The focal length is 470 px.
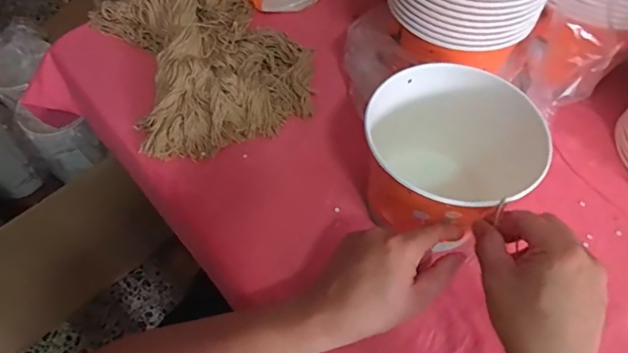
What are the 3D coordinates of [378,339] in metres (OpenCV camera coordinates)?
(0.063, 0.160, 0.469)

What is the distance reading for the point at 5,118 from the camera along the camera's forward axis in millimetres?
1066

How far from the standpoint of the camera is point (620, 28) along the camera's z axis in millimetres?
515

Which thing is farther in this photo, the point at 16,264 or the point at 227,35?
the point at 16,264

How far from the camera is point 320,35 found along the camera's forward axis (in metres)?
0.777

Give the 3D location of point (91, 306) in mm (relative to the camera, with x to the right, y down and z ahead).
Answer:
(-585, 342, 1204)

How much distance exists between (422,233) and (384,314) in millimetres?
75

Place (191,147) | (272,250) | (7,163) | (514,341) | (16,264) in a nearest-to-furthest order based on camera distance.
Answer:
(514,341) < (272,250) < (191,147) < (16,264) < (7,163)

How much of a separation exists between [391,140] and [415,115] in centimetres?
4.0

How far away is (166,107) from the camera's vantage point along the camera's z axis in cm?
58.1

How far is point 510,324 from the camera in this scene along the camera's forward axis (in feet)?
1.153

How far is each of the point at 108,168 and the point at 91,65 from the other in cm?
27.7

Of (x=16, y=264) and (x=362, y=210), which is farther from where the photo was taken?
(x=16, y=264)

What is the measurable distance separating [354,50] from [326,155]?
0.477ft

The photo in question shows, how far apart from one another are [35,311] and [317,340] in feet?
2.610

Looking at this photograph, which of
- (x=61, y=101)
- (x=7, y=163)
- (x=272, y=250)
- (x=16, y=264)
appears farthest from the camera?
(x=7, y=163)

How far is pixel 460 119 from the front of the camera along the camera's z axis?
1.655 ft

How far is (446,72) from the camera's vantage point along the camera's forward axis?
1.587ft

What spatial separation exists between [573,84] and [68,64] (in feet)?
2.222

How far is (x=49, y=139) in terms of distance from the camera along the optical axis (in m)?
0.994

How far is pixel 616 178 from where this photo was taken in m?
0.582

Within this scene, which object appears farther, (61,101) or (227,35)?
(61,101)

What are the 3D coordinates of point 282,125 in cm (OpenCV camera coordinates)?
(-4.1, -6.6, 60.4)
